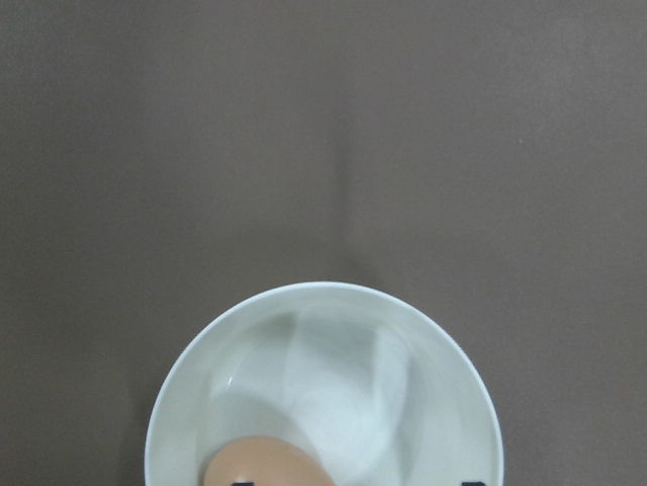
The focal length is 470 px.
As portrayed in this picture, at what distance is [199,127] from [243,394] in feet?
0.39

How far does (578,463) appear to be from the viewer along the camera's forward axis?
204mm

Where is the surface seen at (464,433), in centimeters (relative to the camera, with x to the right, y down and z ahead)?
(5.2, 6.9, 17.4)

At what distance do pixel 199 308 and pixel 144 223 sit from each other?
0.04 m

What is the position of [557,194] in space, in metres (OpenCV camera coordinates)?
(0.105, -0.023, 0.211)

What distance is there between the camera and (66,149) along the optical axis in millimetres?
208

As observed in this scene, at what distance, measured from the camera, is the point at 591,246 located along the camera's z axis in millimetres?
210

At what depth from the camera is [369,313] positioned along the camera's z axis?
19.2 centimetres

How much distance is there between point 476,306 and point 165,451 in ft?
0.45

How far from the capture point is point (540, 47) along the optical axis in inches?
8.44

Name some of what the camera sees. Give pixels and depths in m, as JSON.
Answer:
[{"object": "egg", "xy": [268, 464], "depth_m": 0.177}]

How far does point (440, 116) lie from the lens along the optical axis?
0.21m

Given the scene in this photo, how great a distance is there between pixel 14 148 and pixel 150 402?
0.13 metres

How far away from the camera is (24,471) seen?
0.654 ft

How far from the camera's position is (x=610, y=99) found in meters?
0.21
